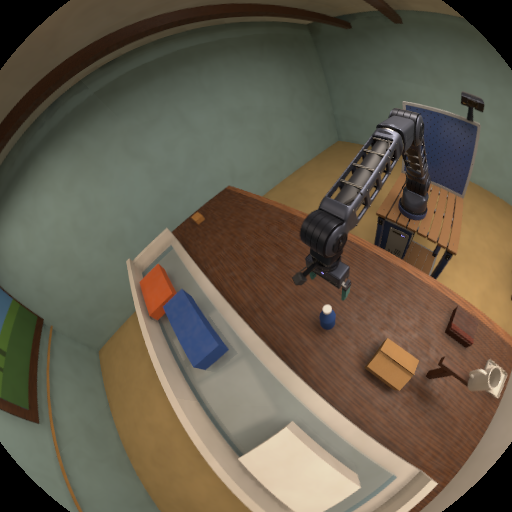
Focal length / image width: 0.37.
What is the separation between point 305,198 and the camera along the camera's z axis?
8.511ft

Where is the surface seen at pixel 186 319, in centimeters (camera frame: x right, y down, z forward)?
(-32.2, 29.5, 81.2)

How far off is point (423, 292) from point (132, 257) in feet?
9.17

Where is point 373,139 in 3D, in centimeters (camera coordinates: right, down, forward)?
(29.7, -29.4, 35.4)

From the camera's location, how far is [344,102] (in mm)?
2637

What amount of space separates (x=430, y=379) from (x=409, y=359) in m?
0.19

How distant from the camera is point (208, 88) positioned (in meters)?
1.63

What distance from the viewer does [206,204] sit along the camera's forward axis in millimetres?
1839

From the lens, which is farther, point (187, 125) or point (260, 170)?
point (260, 170)

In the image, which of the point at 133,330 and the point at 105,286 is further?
the point at 133,330

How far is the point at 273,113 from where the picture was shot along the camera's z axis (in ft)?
7.65

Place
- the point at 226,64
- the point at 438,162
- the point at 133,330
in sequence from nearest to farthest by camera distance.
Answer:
the point at 438,162
the point at 226,64
the point at 133,330

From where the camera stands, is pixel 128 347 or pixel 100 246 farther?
pixel 128 347

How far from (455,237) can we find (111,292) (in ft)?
11.37

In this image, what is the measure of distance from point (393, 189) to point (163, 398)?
2.81 meters

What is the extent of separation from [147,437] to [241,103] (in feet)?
13.97

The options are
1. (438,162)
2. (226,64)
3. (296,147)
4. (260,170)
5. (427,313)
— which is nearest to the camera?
(427,313)

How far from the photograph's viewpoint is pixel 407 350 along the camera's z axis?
55.3 cm

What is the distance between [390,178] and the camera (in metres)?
2.26

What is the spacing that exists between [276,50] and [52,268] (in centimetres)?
435.1

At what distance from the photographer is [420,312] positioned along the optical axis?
0.61 m

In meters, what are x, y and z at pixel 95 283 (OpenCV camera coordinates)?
(-2.094, 0.359, 1.852)

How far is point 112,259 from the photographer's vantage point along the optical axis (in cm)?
191.7
